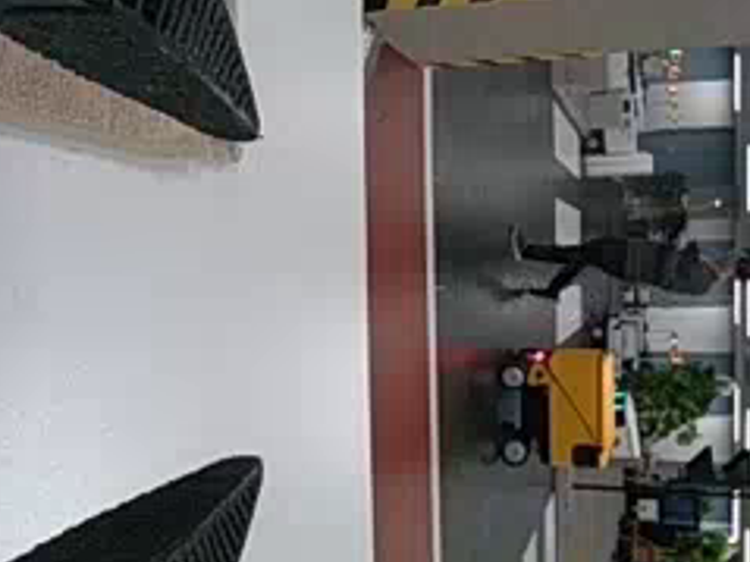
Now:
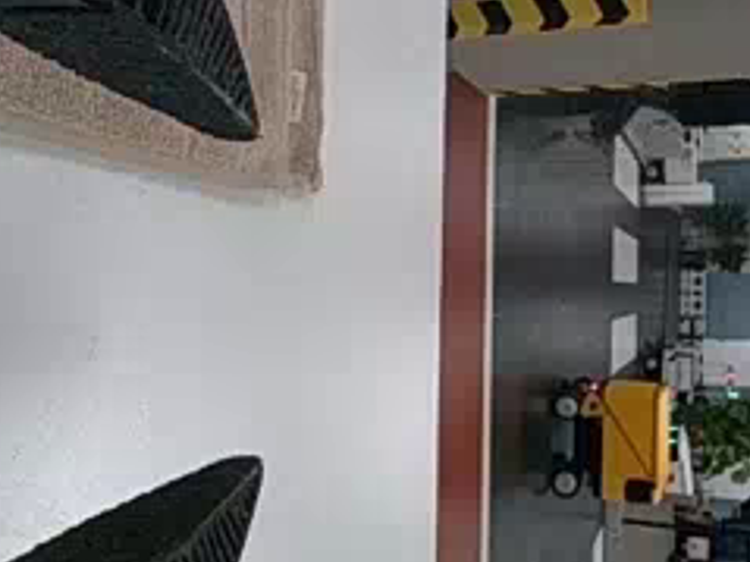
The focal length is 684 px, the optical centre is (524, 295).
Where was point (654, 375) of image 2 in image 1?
[600, 343]
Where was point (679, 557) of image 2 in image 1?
[629, 519]
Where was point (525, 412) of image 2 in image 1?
[472, 384]
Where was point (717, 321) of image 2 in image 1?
[660, 289]
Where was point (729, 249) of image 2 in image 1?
[670, 218]
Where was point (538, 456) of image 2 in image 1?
[486, 427]
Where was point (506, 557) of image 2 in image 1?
[458, 525]
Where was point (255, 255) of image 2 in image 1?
[178, 221]
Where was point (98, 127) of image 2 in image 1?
[19, 101]
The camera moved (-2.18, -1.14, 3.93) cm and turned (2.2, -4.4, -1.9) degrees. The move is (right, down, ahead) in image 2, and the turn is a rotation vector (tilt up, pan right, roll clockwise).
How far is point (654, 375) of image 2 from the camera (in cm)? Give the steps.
Same point in image 1: (600, 343)
Lens distortion: small
With the camera's turn undone = (600, 343) rotated by (-2.2, 4.4, 1.9) degrees = (652, 374)
Shift in x = 652 - 654 = -2 px, too small to triangulate
Depth by eye ≈ 978.3 cm
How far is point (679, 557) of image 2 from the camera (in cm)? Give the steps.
Same point in image 1: (629, 519)
Lens distortion: small
With the camera's turn undone = (629, 519) rotated by (-2.2, 4.4, 1.9) degrees = (677, 556)
Shift in x = 677 - 679 = -2 px, too small to triangulate
Depth by eye ≈ 1207.9 cm
